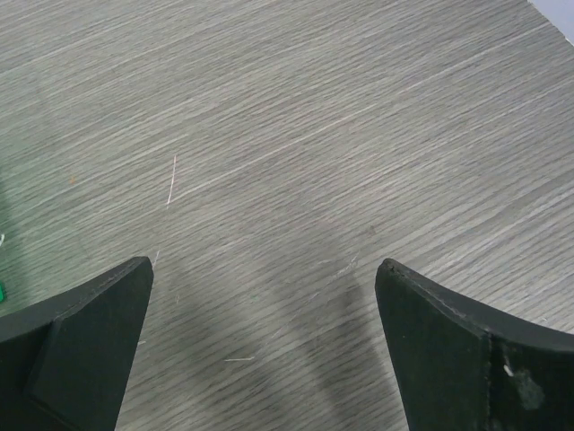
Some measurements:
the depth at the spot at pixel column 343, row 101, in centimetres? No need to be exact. 22 cm or so.
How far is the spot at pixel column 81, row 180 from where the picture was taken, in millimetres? That's 199 mm.
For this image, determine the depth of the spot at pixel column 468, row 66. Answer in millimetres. Somewhere near 226 mm.
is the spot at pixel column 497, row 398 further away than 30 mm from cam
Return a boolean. True
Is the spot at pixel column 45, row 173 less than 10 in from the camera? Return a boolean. True
